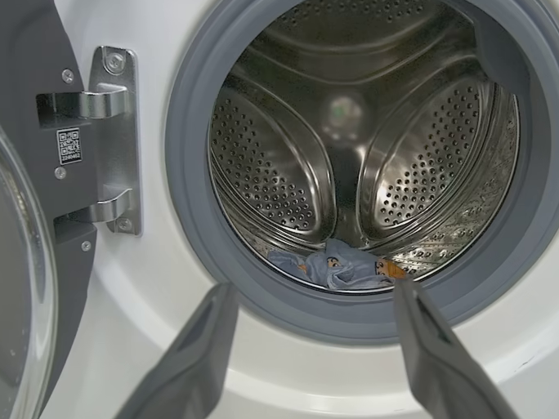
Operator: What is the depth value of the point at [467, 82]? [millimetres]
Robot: 575 mm
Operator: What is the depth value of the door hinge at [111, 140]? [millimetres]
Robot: 303 mm
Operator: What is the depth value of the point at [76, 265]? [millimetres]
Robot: 286 mm
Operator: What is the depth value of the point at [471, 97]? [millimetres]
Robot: 587 mm
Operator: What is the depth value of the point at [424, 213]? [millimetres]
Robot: 668 mm
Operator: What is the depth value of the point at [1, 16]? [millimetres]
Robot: 197 mm
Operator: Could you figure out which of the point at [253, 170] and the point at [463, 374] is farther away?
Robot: The point at [253, 170]
